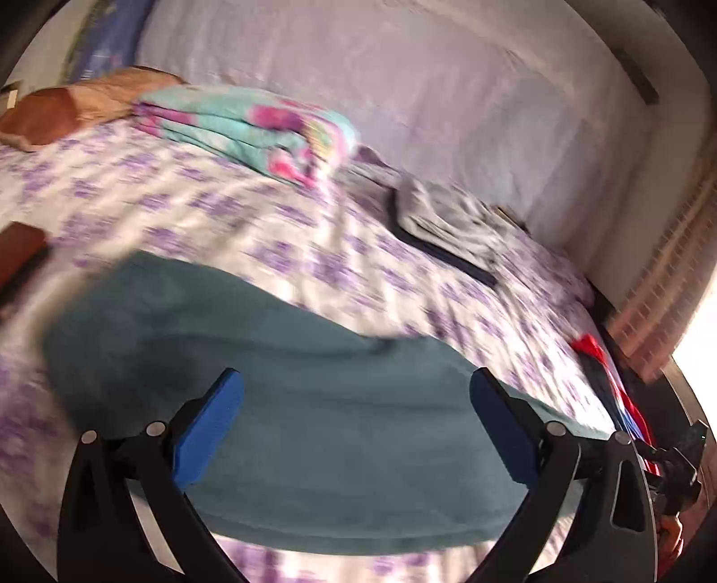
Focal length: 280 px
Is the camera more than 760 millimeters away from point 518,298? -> No
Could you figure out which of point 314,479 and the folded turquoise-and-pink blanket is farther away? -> folded turquoise-and-pink blanket
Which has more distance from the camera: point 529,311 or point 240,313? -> point 529,311
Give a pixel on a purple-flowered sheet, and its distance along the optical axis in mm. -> 202,211, 247 millimeters
